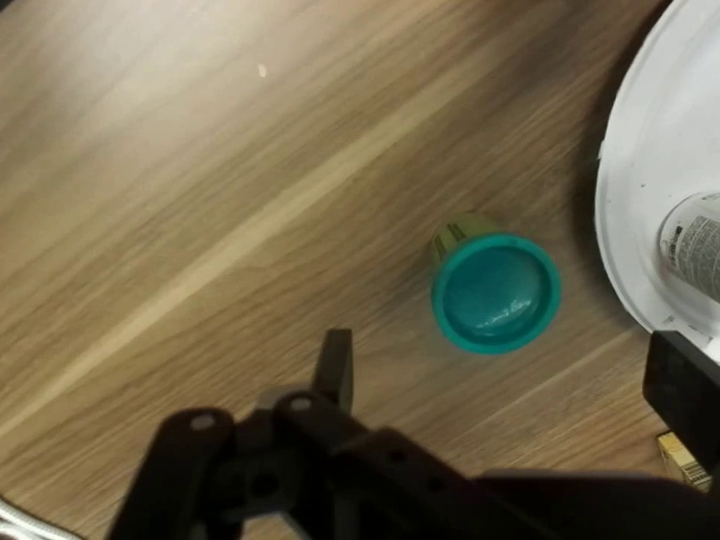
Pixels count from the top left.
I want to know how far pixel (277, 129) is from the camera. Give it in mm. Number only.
241
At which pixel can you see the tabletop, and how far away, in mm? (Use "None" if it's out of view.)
(162, 270), 265 millimeters
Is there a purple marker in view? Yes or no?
no
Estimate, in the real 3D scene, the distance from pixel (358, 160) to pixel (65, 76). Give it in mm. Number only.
123
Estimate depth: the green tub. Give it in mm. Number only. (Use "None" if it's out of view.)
215
